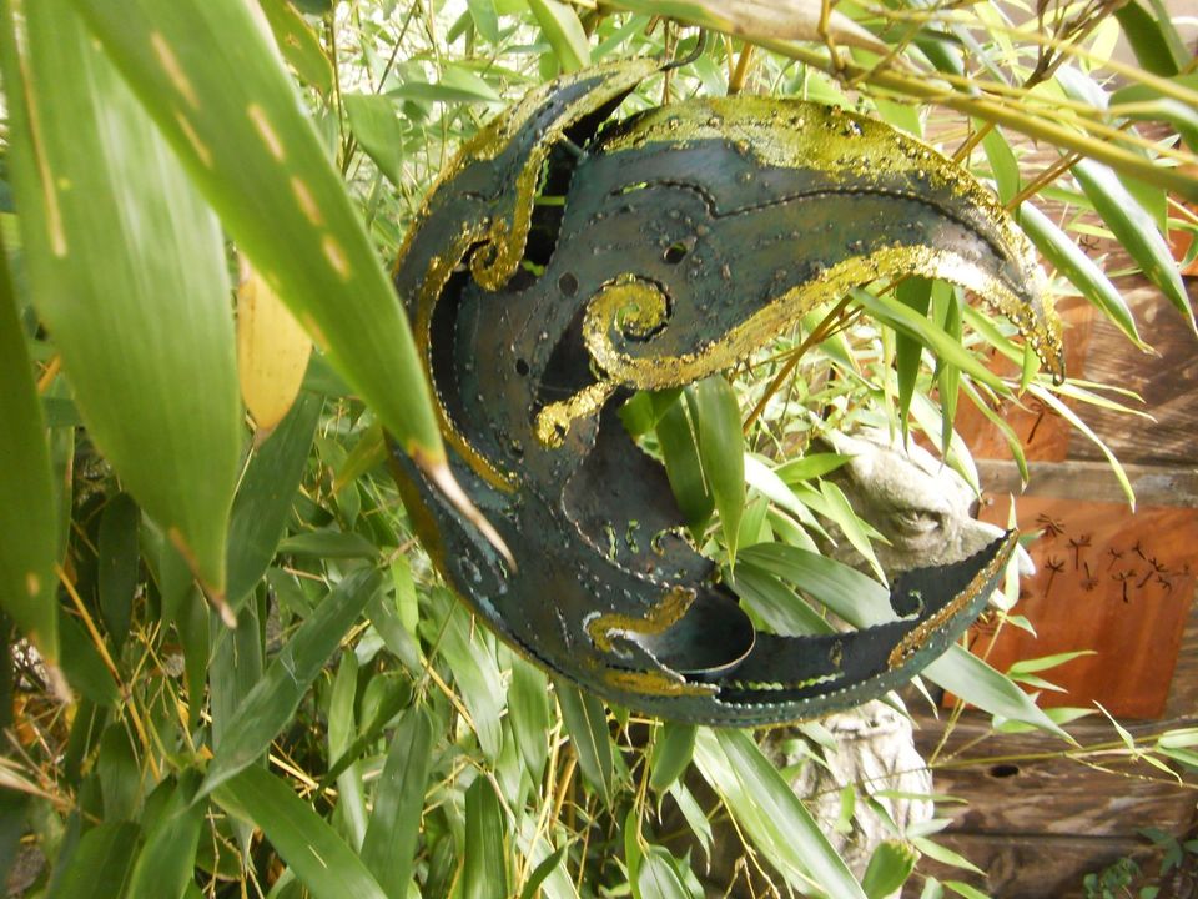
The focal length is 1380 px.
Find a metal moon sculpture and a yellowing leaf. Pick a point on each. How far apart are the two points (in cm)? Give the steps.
Metal moon sculpture: at (663, 320), depth: about 74.9 cm
Yellowing leaf: at (268, 353), depth: about 59.2 cm
Gap across the image: about 17.8 cm
Depth gap = 74.9 - 59.2 = 15.7 cm
Straight-line distance = sqrt(gap across the image^2 + depth gap^2) = sqrt(17.8^2 + 15.7^2) = 23.7 cm
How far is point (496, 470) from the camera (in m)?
0.785
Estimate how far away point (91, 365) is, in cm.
49.7
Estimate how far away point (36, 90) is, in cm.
50.7
